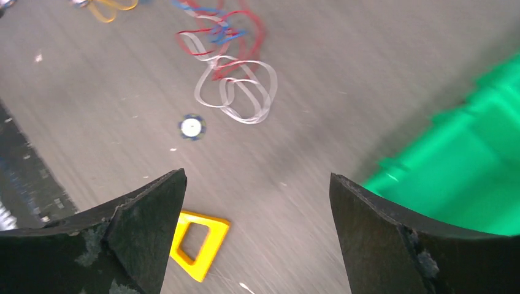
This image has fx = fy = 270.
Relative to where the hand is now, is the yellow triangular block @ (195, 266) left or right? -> left
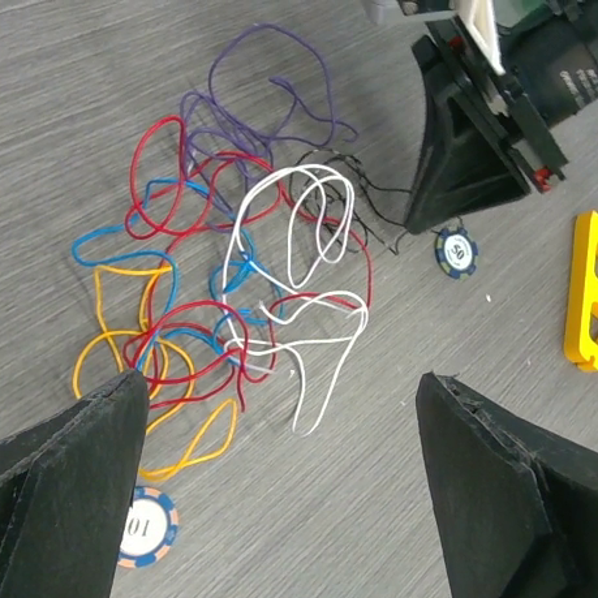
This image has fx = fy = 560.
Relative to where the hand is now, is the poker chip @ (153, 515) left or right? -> left
